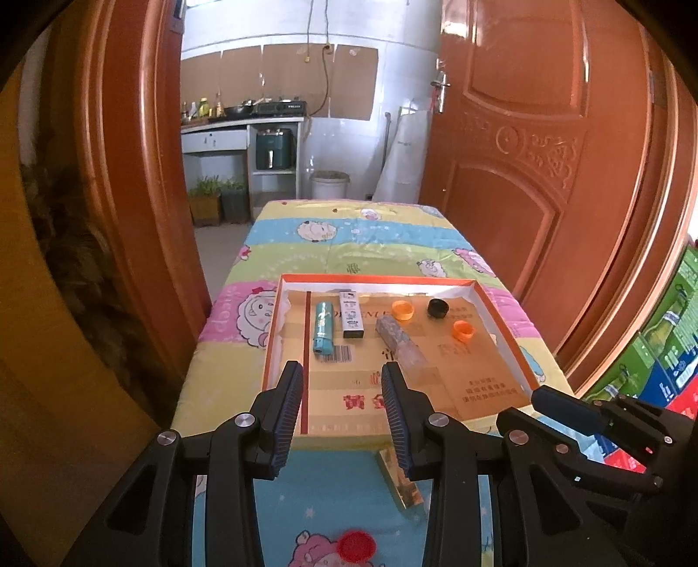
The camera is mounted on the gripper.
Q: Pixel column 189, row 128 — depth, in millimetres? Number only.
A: 1255
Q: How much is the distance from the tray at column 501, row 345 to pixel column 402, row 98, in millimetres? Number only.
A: 2212
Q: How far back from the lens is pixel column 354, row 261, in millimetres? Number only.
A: 470
